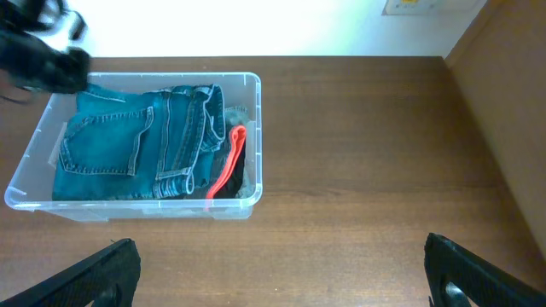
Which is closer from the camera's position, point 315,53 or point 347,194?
point 347,194

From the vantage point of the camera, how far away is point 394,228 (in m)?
0.544

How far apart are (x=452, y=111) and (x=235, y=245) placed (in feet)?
2.069

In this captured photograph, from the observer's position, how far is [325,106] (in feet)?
2.289

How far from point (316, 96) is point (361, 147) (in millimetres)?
176

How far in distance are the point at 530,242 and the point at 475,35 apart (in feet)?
1.707

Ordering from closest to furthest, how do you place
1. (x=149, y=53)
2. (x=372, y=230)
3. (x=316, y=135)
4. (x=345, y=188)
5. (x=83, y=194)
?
1. (x=83, y=194)
2. (x=372, y=230)
3. (x=345, y=188)
4. (x=316, y=135)
5. (x=149, y=53)

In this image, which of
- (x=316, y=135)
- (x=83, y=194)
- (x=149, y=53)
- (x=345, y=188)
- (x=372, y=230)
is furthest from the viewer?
(x=149, y=53)

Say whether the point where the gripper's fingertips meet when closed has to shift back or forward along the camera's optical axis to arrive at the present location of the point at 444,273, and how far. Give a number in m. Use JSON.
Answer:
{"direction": "back", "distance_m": 0.017}

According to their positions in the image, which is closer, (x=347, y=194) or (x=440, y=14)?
(x=347, y=194)

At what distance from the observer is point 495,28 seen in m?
0.665

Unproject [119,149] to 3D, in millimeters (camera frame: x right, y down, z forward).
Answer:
(-270, -5, 493)

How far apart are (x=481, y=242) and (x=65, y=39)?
0.817 m

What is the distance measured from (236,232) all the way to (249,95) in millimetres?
278

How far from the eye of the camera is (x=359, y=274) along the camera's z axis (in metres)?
0.497

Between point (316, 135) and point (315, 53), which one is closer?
point (316, 135)

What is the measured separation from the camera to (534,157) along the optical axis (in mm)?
561

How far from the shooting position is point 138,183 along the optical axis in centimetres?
45.3

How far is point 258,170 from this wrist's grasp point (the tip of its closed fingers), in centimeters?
35.1

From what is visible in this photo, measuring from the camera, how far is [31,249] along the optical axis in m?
0.500

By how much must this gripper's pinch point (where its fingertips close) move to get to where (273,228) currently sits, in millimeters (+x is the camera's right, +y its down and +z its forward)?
(6, 112, 439)

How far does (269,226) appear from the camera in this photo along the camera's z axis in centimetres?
53.6

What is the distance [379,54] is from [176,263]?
0.752 m

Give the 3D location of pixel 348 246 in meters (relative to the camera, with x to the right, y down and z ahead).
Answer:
(0.147, 0.178, 0.521)

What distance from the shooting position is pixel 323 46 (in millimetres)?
769

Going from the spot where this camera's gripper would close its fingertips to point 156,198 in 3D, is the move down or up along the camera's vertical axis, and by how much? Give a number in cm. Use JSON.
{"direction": "down", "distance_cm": 3.8}

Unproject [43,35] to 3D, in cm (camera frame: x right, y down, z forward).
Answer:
(-32.3, -16.6, 38.9)
